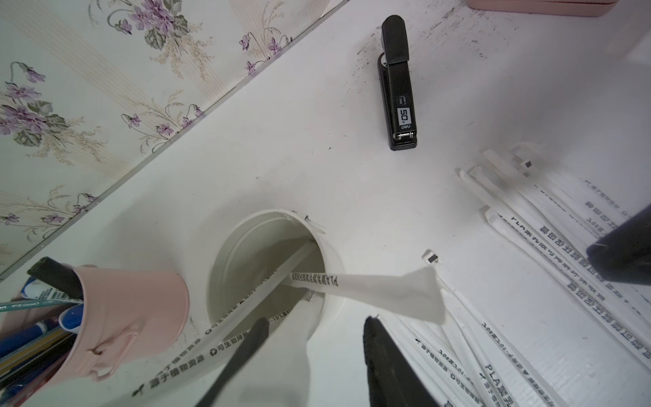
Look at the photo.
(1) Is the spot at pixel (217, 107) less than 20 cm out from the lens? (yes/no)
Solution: No
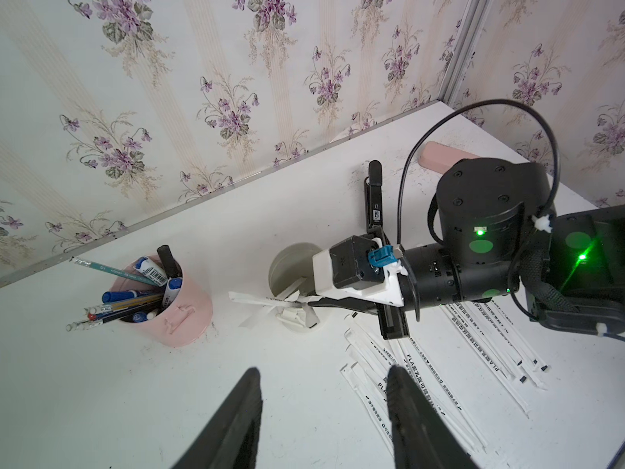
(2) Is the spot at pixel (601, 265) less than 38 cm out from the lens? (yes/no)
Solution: Yes
